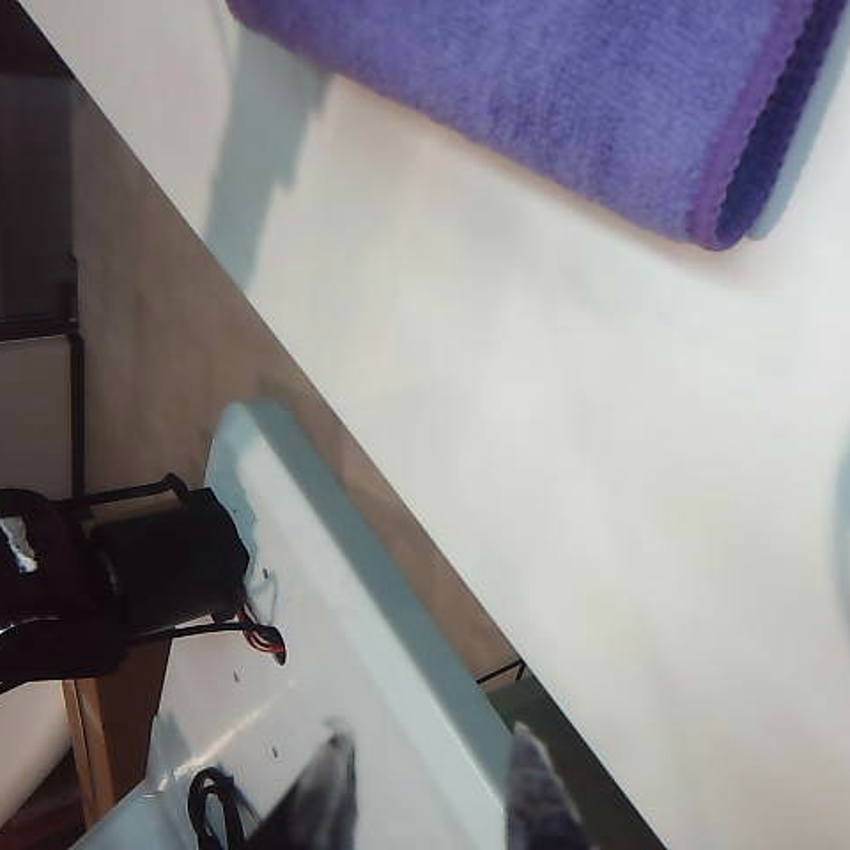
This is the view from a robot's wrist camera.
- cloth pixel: (x=555, y=78)
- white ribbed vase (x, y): Not in this picture.
